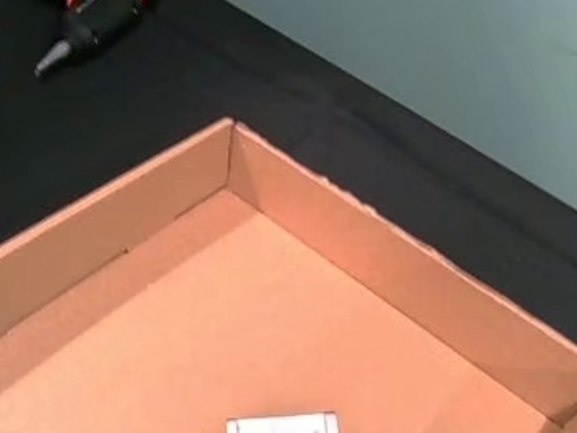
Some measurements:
- Compare the spot at pixel <427, 15> with the spot at pixel <75, 412>: which one is closer to the camera?
- the spot at pixel <75, 412>
- For this image, determine the depth of the spot at pixel <210, 156>.
- 30.5 centimeters
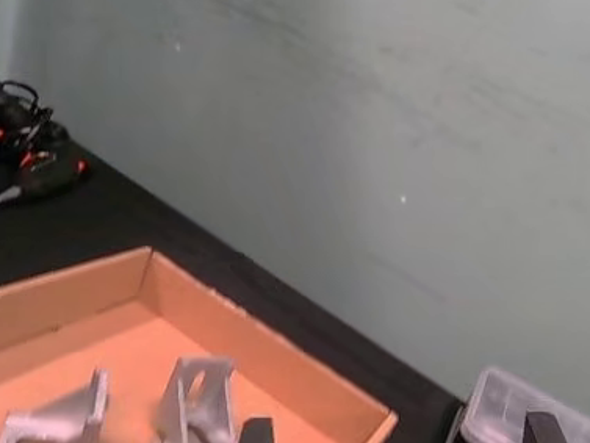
- Compare the spot at pixel <187, 266> with the spot at pixel <575, 298>: which one is closer to the camera?
- the spot at pixel <187, 266>
- For this image, determine the depth of the spot at pixel <429, 426>.
- 43.0 centimeters
